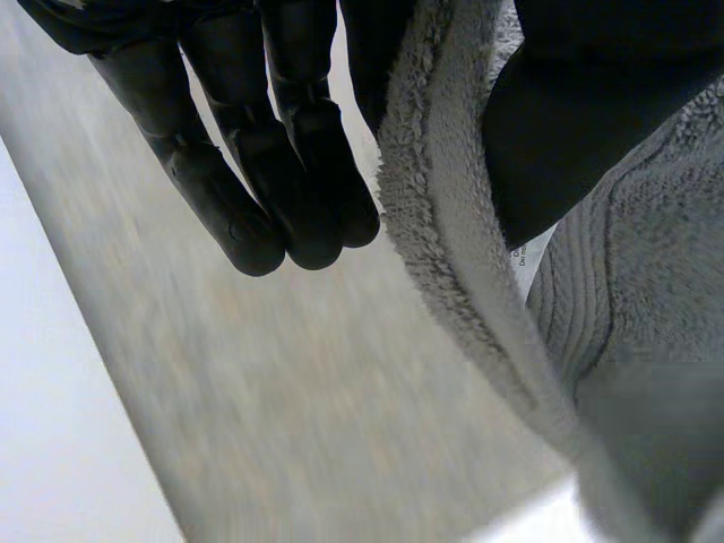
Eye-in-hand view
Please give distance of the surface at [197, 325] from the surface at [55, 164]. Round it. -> 12 inches
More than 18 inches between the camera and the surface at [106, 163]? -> Yes
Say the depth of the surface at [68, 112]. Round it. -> 24 inches
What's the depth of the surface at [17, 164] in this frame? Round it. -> 24 inches
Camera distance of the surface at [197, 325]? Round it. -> 23 inches
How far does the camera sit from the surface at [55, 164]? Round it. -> 24 inches
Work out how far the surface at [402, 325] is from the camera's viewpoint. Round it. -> 23 inches
